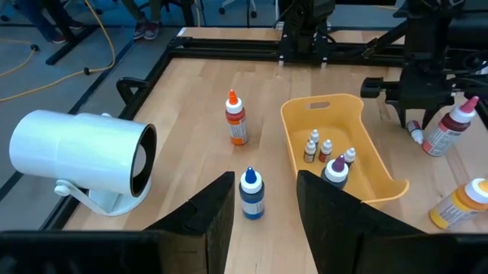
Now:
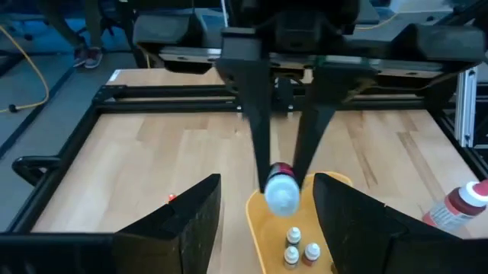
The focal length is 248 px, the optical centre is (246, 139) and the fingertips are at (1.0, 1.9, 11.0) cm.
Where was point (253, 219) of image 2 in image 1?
[287, 121]
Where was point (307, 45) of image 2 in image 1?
out of view
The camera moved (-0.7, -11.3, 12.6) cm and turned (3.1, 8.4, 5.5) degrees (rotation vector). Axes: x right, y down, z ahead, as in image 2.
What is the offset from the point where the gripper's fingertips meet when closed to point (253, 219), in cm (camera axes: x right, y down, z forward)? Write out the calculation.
In image 1: (287, 121)
Lens distortion: small
With the camera's turn undone = (287, 121) rotated by (-3.1, -8.4, -5.5) degrees = (249, 133)
Shift in y = 133 − 219 = -86 px
Pixels from centre = 133 − 139 = -6 px
Depth = (focal length × move down − pixels from centre × move ahead) / shift = (248 × (-11.3) − (-6) × 12.6) / (-86) = (-2802.4 − (-75.6)) / (-86) = -2726.8 / (-86) = 31.7 cm
Right of the camera = (x − centre x) × depth / focal length = (253 − 246) × 31.7 / 248 = 0.9 cm
Down from the camera = (y − centre y) × depth / focal length = (219 − 139) × 31.7 / 248 = 10.2 cm
Offset = (right, down, depth) − fingertips = (0.9, 10.2, 31.7) − (1.0, 1.9, 11.0) = (-0.1, 8.3, 20.7) cm
Would the fingertips close on that exact spot? no
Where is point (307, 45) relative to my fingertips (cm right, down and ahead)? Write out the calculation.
In image 1: out of view, so can't triangulate
Depth by eye ≈ 13.7 cm
Right of the camera = (x − centre x) × depth / focal length = (307 − 246) × 13.7 / 248 = 3.4 cm
Down from the camera = (y − centre y) × depth / focal length = (45 − 139) × 13.7 / 248 = -5.2 cm
Offset = (right, down, depth) − fingertips = (3.4, -5.2, 13.7) − (1.0, 1.9, 11.0) = (2.4, -7.1, 2.7) cm
Would the fingertips close on that exact spot? no
